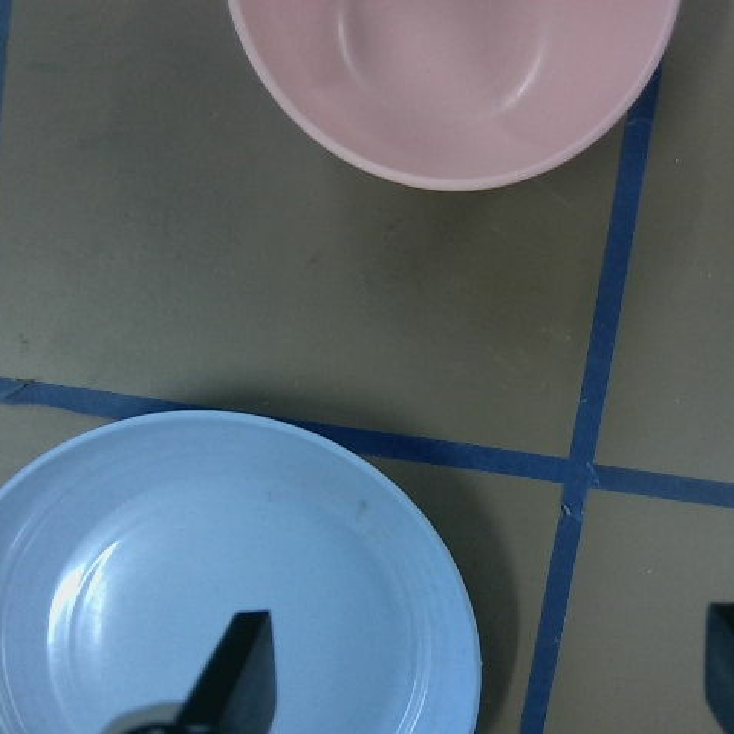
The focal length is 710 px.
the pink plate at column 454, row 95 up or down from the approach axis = up
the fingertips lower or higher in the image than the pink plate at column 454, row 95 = lower
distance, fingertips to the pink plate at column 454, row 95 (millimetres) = 181
